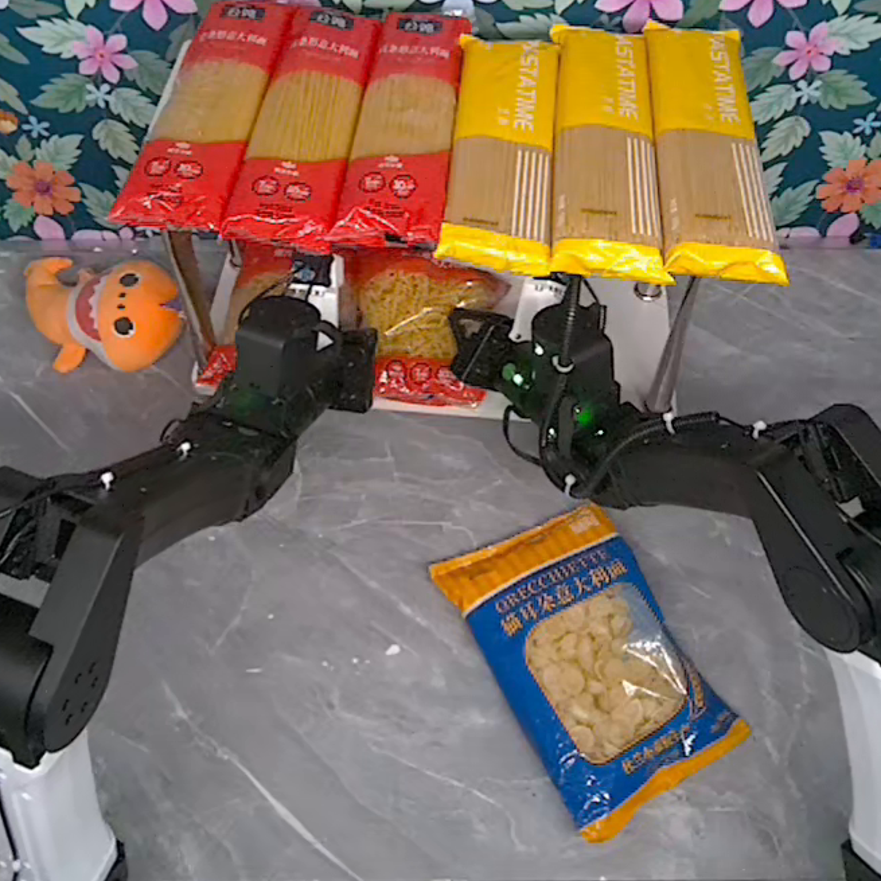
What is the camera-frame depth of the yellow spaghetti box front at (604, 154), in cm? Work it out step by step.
Edge pixels: (550, 154), (657, 154)
Actual size ≈ 8.5 cm
Size in pixels = 657 − 550 = 107 px
Focal length ≈ 980 px
Depth = focal length × actual size / size in pixels = 980 × 8.5 / 107 = 77.9 cm
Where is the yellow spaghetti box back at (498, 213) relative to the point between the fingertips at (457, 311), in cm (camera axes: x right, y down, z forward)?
1.4, -6.7, -26.4
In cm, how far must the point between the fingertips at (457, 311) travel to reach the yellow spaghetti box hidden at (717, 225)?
33.5
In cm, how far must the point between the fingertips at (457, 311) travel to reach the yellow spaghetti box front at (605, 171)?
27.9
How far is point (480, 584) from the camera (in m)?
0.908
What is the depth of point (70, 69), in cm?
106.7
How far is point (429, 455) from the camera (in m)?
1.045
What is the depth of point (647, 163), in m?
0.778
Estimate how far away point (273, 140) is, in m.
0.794
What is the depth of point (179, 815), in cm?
82.7
